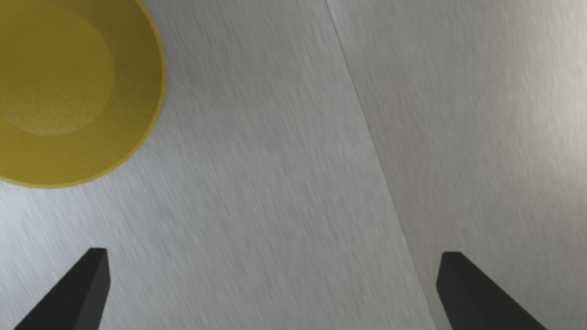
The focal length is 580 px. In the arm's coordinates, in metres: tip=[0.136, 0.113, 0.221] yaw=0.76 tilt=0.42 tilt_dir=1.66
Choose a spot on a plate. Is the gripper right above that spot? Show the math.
Plate: pixel (41, 69)
Going straight down, the gripper lands at: (149, 135)
Offset right in the image ≈ -0.078 m
Offset up in the image ≈ 0.050 m
Image right, in the arm's axes = (cos(yaw), sin(yaw)) = (cos(0.76), sin(0.76)) = (0.725, 0.689)
Image up, in the arm's axes = (-sin(yaw), cos(yaw)) = (-0.689, 0.725)
Move = offset right · image right + offset up · image up = -0.078 · (0.725, 0.689) + 0.050 · (-0.689, 0.725) = (-0.091, -0.017) m
Goal = tip + move = (0.136, 0.113) + (-0.091, -0.017) = (0.045, 0.096) m
Distance to move = √((-0.091)² + (-0.017)²) = 0.093 m
Lined up (within 0.02 m)? 0.093 ≥ 0.02, so no
